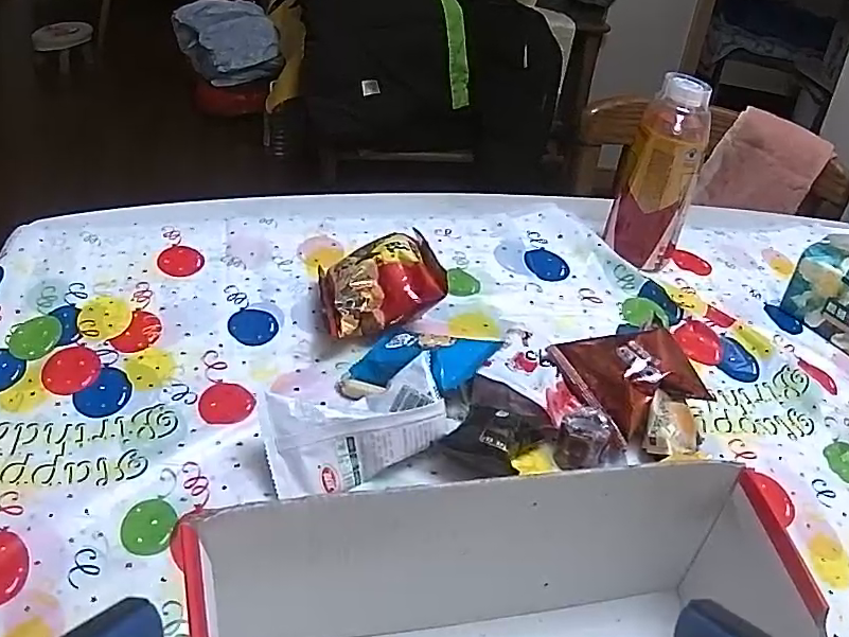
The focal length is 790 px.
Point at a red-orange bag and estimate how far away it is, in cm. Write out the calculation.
Location: (383, 281)
Endpoints: (322, 317), (436, 256)
Size in pixels = sqrt((436 - 322)**2 + (317 - 256)**2) = 129 px
Real size ~ 9.4 cm
Distance = focal length * real size / size in pixels = 790 * 9.4 / 129 = 57.6 cm
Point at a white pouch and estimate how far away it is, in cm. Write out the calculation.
Location: (351, 442)
Endpoints: (262, 440), (446, 416)
Size in pixels = sqrt((446 - 262)**2 + (440 - 416)**2) = 186 px
Real size ~ 11.4 cm
Distance = focal length * real size / size in pixels = 790 * 11.4 / 186 = 48.4 cm
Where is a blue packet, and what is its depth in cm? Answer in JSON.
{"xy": [419, 364], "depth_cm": 51.2}
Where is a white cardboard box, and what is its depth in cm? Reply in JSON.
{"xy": [471, 550], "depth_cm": 38.2}
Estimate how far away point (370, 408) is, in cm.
51.7
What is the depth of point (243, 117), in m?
2.506
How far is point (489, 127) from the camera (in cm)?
208.3
